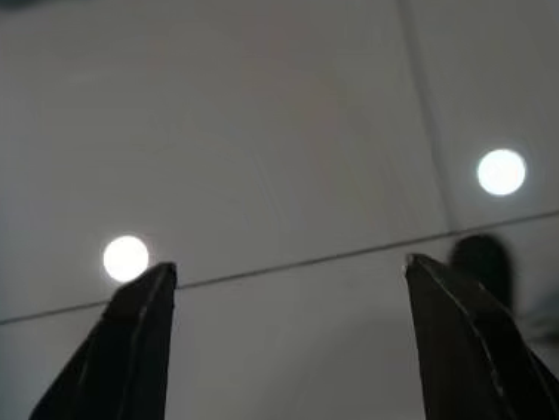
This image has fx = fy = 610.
> The spot at (543, 263) or the spot at (51, 21), which one's closer?
The spot at (543, 263)
> Quick one: depth of the spot at (407, 25) in inches?
26.7 in
> Does the gap between the lens and the spot at (79, 368) exceed 6 in? Yes or no?
No
> What's the camera's distance to the spot at (417, 85) in inches?
26.6 in
> Work out how far the spot at (8, 126) is from the camera's viewpoint. Answer in inches.
31.2 in
> Compute the depth of the spot at (547, 247) in camera coordinates. Answer in inches.
25.6 in
